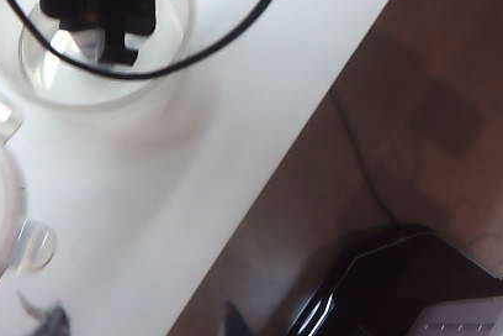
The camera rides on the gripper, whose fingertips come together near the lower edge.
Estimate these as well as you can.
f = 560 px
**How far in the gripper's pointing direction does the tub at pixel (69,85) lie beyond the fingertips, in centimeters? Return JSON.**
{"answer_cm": 34.2}

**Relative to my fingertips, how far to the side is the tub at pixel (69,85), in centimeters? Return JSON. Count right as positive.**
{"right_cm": -10.1}

